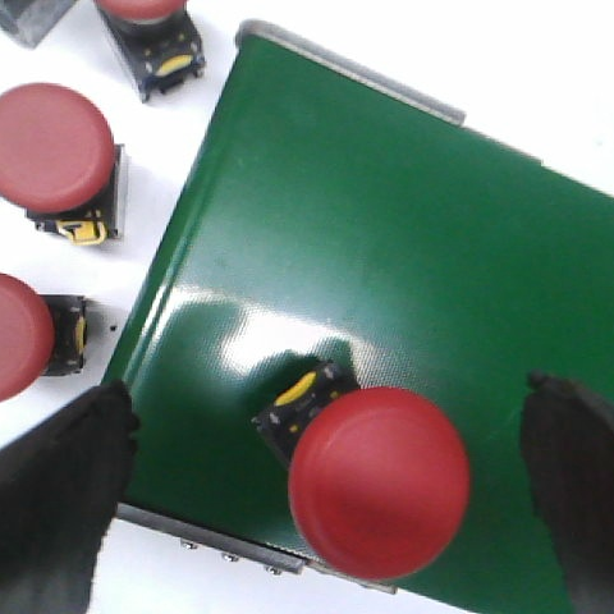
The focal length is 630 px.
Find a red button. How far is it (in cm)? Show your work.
Position in the image: (379, 472)
Opposite edges: (314, 548), (446, 417)
Size in the image = √((446 - 314)² + (548 - 417)²) = 186 px
Real size ≈ 4.0 cm
Depth = focal length × real size / size in the image = 630 × 4.0 / 186 = 13.5 cm
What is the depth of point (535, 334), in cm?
21.8
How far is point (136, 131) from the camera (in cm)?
26.2
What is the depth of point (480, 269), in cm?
21.6
